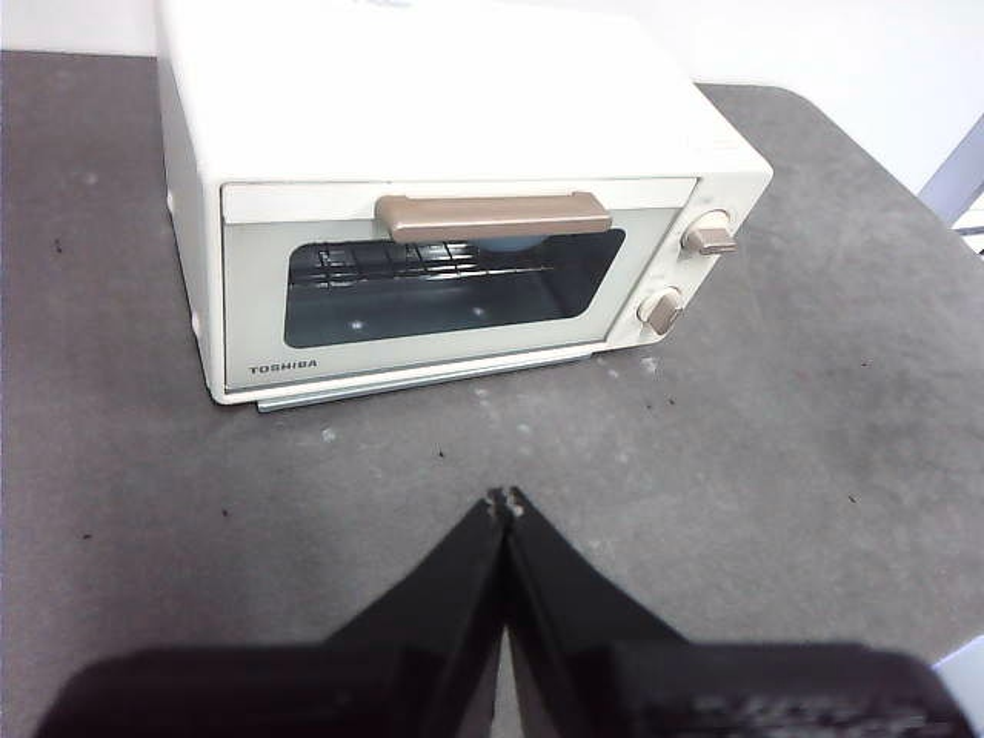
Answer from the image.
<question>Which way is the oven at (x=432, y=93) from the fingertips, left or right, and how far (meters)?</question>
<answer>left by 0.042 m</answer>
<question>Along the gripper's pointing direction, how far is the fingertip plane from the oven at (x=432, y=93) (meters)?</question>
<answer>roughly 0.332 m</answer>
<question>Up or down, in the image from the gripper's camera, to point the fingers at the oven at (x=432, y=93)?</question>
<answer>up</answer>
